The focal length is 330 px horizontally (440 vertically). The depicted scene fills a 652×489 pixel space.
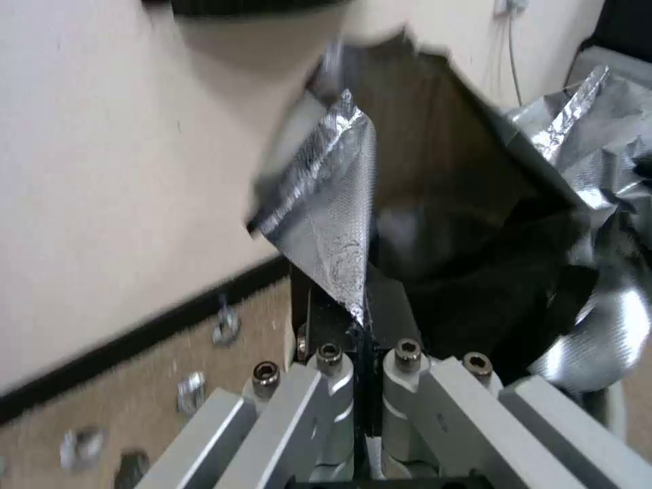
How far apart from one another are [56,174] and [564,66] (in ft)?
3.315

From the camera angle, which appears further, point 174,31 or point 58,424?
point 58,424

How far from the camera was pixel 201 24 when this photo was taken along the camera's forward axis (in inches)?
16.41

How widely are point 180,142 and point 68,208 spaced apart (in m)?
0.164

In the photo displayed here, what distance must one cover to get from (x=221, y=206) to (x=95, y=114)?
0.196m

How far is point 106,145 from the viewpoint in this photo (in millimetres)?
432

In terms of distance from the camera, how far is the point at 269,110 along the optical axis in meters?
0.508

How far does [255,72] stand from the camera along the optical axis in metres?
0.473

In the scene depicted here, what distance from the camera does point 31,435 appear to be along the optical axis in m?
0.554

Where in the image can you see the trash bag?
(468, 225)

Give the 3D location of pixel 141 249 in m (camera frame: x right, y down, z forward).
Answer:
(-0.291, 0.001, 0.521)

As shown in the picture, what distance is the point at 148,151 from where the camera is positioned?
460 millimetres

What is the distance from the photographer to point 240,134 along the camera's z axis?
50.6cm

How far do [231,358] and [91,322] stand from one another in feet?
0.765

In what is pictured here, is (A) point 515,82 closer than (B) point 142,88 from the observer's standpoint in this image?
No

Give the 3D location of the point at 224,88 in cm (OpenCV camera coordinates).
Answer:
(-14.2, -16.9, 46.5)

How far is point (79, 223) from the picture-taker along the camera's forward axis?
46.2cm
